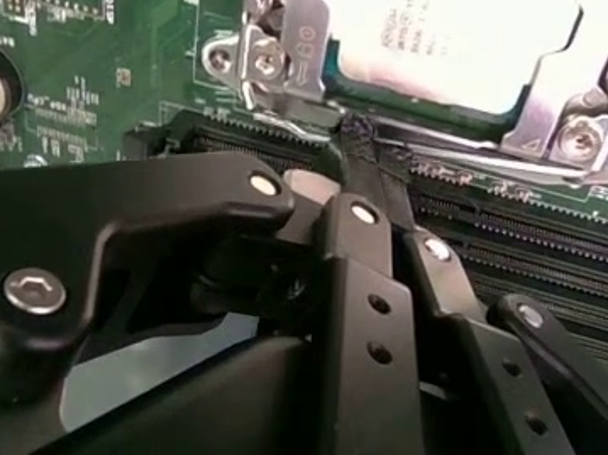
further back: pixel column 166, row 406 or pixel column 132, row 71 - Pixel column 132, row 71
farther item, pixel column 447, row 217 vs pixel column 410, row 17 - Pixel column 447, row 217
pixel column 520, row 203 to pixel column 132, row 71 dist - 9.9 centimetres
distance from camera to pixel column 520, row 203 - 15.8 centimetres
